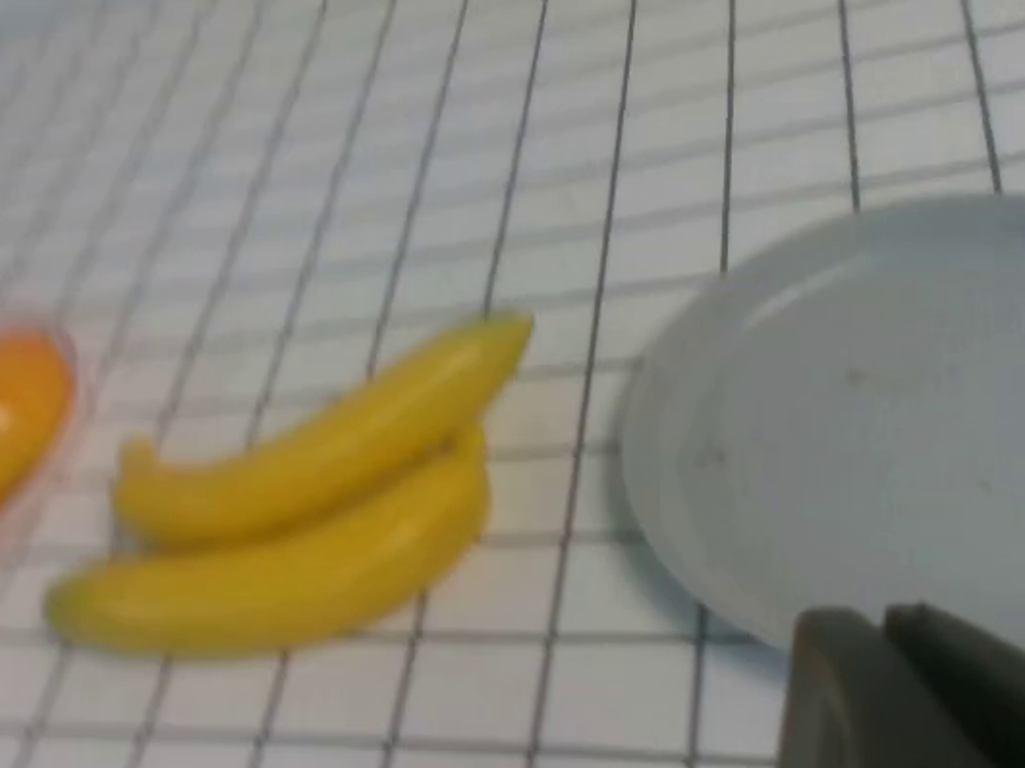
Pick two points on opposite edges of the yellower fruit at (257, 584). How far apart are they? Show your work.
True span ≈ 15.3 cm
Opposite edges: (93, 644), (487, 502)
Span in pixels = √((487 - 93)² + (644 - 502)²) = 419 px
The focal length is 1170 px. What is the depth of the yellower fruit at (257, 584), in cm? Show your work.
Distance = focal length · true span / span in pixels = 1170 · 15.3 / 419 = 42.7 cm
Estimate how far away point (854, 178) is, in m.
0.46
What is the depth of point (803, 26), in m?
0.53
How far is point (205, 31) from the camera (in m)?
0.74
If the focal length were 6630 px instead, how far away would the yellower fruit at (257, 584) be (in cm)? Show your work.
Distance = focal length · true span / span in pixels = 6630 · 15.3 / 419 = 242.1 cm
